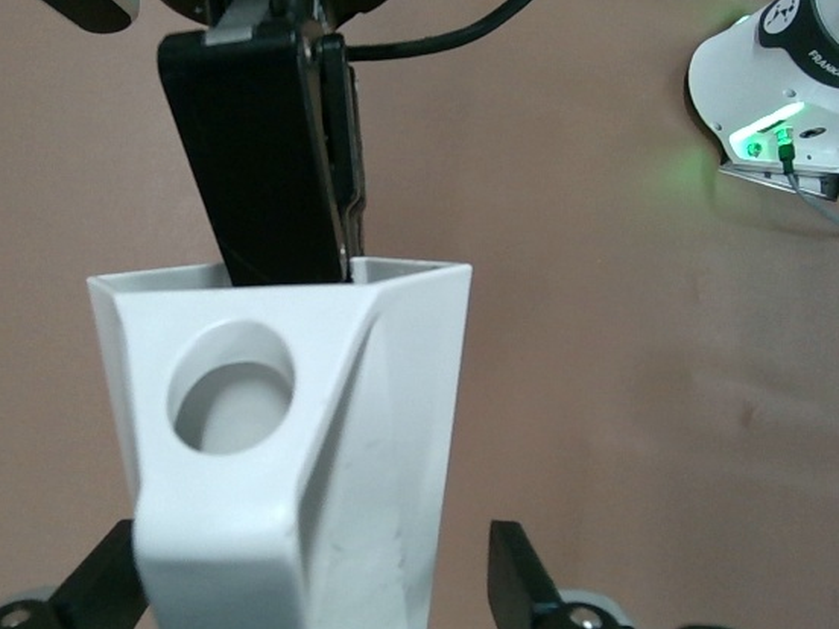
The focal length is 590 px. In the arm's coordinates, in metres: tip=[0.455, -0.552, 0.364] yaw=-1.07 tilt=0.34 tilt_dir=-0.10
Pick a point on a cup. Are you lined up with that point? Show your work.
Cup: at (292, 482)
Going straight down, the gripper lands at: (320, 557)
Offset right in the image ≈ -0.014 m
Offset up in the image ≈ 0.025 m
Image right, in the arm's axes = (cos(yaw), sin(yaw)) = (cos(-1.07), sin(-1.07)) = (0.480, -0.877)
Image up, in the arm's axes = (-sin(yaw), cos(yaw)) = (0.877, 0.480)
Move = offset right × image right + offset up × image up = -0.014 × (0.480, -0.877) + 0.025 × (0.877, 0.480) = (0.015, 0.024) m
Goal = tip + move = (0.455, -0.552) + (0.015, 0.024) = (0.470, -0.528) m
Length of the move = √(0.015² + 0.024²) = 0.028 m
Lined up (within 0.02 m)? 0.028 ≥ 0.02, so no
